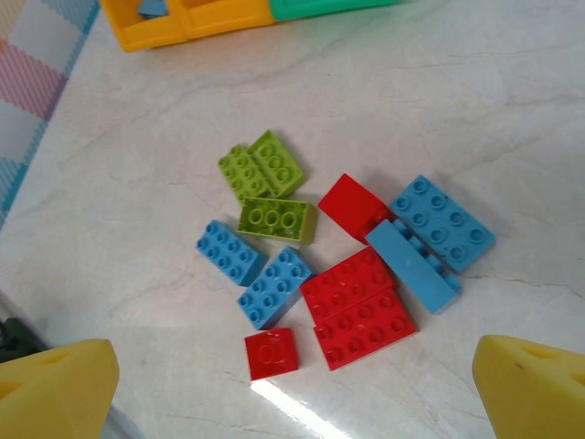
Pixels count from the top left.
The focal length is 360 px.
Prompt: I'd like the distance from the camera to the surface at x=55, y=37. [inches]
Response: The depth is 24.2 in.

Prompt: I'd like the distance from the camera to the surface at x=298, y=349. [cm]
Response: Its depth is about 27.6 cm.

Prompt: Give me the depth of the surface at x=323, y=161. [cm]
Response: It's roughly 30.9 cm from the lens.

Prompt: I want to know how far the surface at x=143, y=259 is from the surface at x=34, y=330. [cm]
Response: My estimate is 20.5 cm.

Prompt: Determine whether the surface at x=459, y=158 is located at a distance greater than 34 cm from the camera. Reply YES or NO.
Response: NO.

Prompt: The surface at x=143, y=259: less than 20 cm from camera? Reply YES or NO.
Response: NO.

